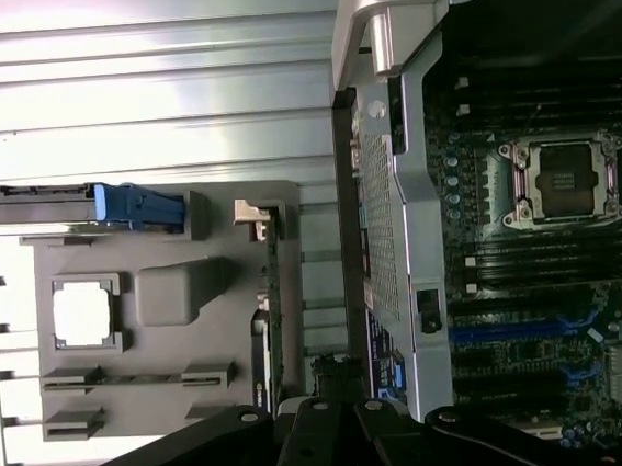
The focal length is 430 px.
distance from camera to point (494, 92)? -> Approximately 337 millimeters.
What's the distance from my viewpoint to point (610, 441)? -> 341 millimeters from the camera.
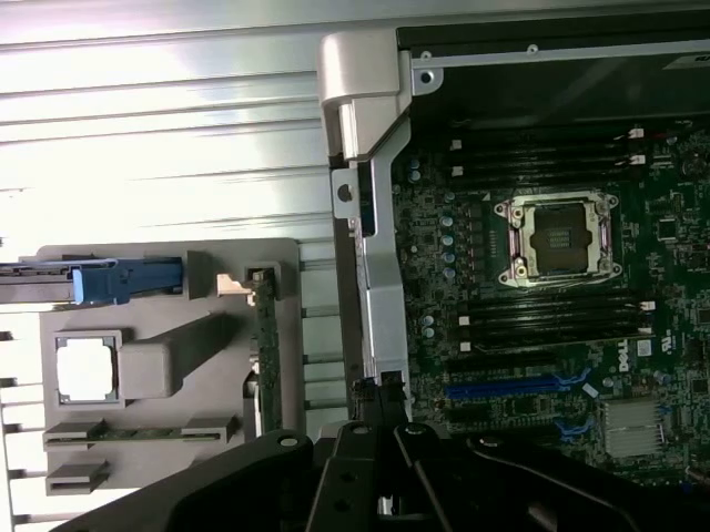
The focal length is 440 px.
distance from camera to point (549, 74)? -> Approximately 228 millimeters.
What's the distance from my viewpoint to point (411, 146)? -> 345 millimeters from the camera.
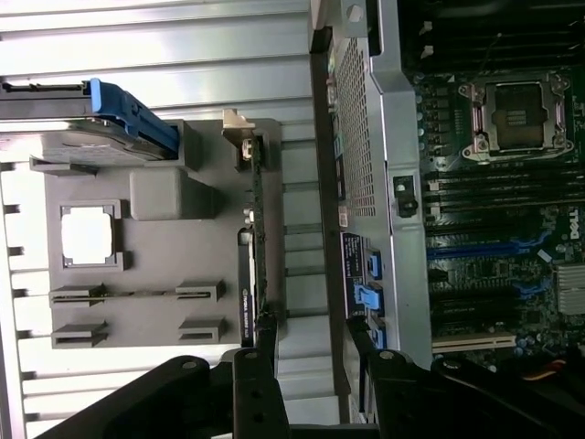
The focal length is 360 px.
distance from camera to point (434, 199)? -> Approximately 307 millimeters.
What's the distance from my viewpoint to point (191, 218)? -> 238 millimeters from the camera.
